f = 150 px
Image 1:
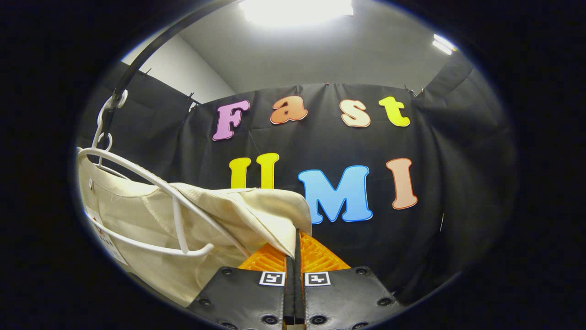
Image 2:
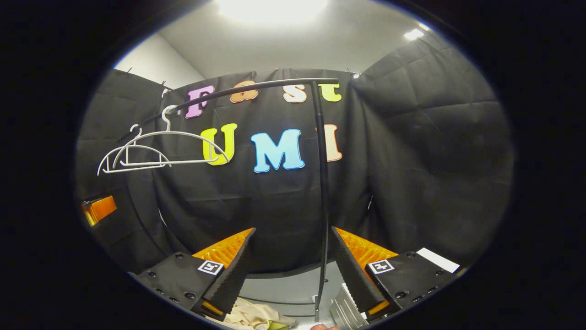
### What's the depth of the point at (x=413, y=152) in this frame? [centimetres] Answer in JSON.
{"estimate_cm": 60.3}

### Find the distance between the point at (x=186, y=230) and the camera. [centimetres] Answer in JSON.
{"estimate_cm": 83.9}

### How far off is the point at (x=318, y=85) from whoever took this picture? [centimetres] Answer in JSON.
{"estimate_cm": 27.4}

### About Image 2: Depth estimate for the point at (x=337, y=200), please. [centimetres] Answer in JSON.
{"estimate_cm": 102.3}

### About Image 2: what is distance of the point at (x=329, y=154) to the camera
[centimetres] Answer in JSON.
{"estimate_cm": 99.7}

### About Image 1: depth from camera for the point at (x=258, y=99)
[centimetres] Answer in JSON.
{"estimate_cm": 88.4}

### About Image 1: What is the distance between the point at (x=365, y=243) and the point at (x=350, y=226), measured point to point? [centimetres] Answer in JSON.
{"estimate_cm": 13.5}

